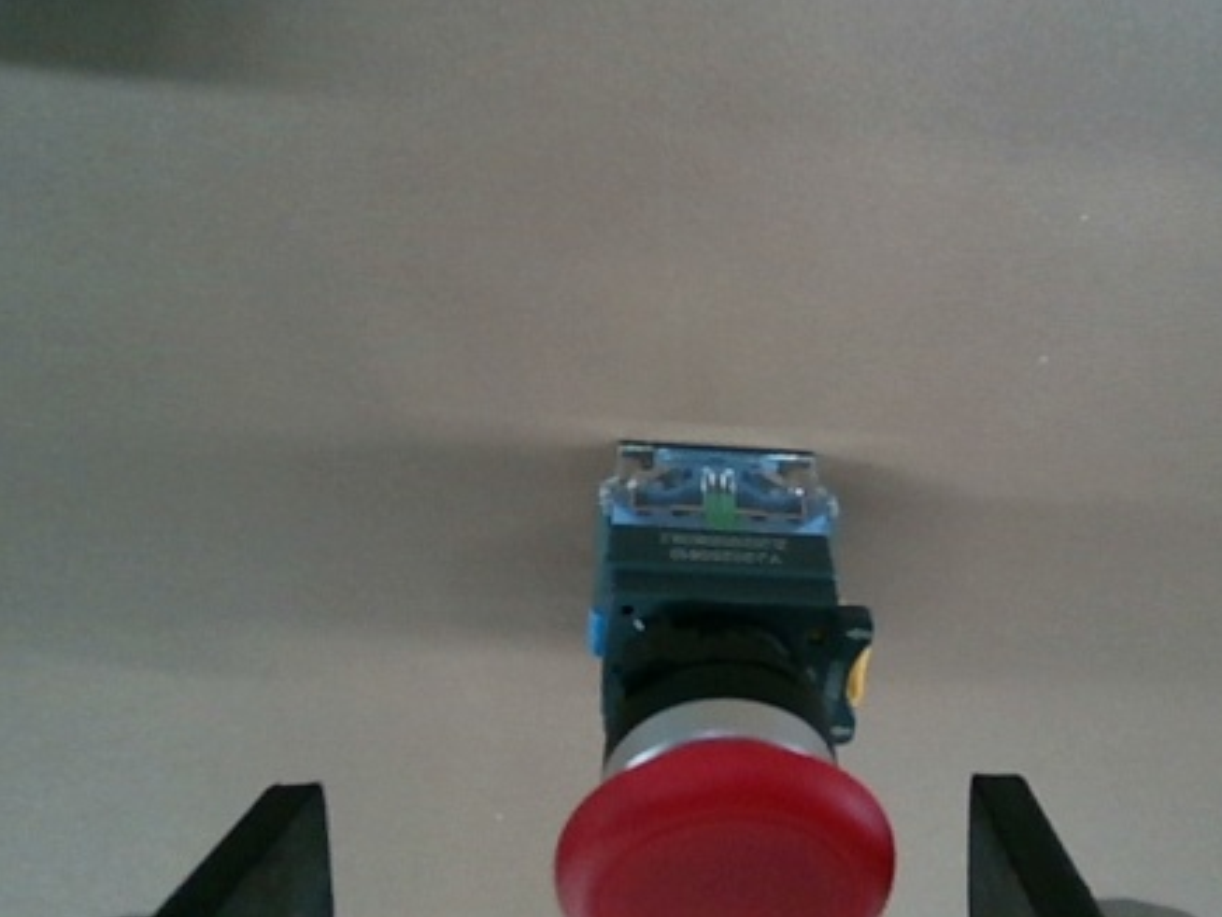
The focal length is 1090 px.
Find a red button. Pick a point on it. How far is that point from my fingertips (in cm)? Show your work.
Where the fingertips would meet: at (655, 804), depth: about 16.4 cm
Red button: at (730, 865), depth: about 12.6 cm
Forward = object depth - fingertip depth = 12.6 - 16.4 = -3.8 cm
Right of the fingertips: about 1.1 cm
Down from the fingertips: about -0.7 cm
Distance = sqrt(forward^2 + right^2 + down^2) = sqrt((-3.8)^2 + 1.1^2 + (-0.7)^2) = 4.0 cm
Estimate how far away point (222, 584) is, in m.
0.193
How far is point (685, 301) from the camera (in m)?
0.171
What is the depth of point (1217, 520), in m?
0.195
